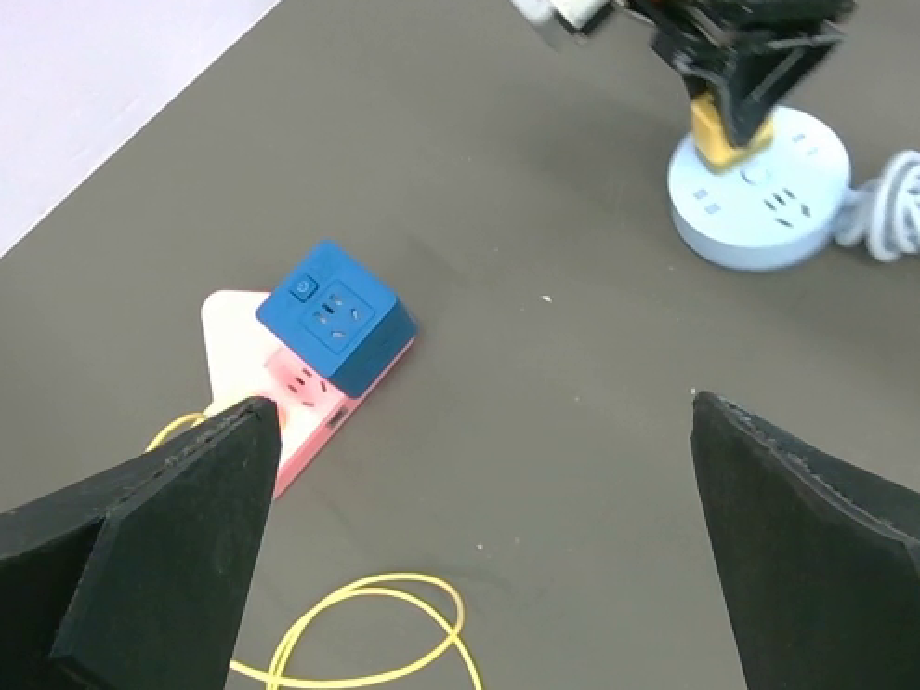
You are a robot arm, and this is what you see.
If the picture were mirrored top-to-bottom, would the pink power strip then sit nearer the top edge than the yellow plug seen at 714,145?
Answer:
yes
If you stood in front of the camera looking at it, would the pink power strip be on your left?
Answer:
no
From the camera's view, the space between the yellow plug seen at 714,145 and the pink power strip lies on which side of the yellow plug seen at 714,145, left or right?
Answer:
left
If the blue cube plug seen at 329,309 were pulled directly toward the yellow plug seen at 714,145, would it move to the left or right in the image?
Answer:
right
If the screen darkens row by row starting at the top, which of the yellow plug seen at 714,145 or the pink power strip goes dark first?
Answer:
the yellow plug
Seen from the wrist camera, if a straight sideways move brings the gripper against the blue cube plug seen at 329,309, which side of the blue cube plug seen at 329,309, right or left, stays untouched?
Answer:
left
